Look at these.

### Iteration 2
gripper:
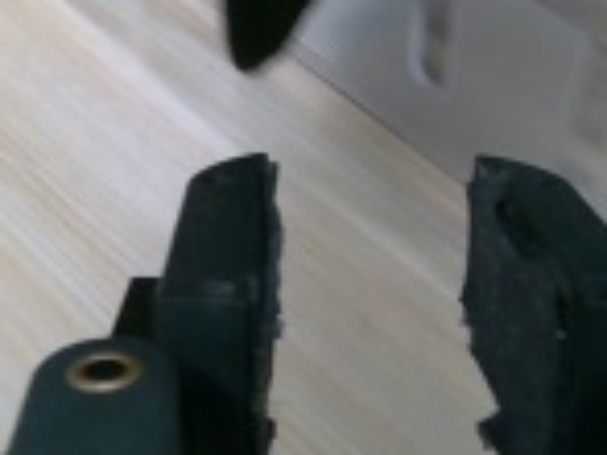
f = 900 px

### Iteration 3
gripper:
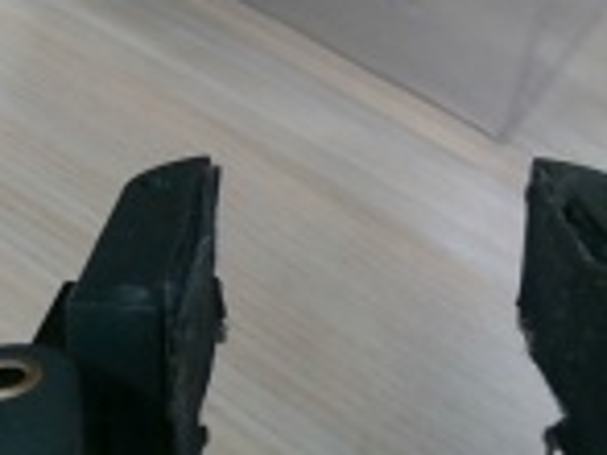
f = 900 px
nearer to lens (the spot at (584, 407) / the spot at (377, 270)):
spot at (584, 407)
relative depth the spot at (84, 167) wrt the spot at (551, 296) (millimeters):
103
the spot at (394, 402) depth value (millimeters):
172
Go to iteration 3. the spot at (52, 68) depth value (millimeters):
212
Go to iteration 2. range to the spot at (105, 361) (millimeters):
75
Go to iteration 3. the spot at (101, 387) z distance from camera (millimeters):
75
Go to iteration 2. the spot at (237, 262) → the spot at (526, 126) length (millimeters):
120
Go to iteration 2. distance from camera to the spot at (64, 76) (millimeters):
239
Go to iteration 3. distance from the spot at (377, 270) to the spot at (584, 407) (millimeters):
99
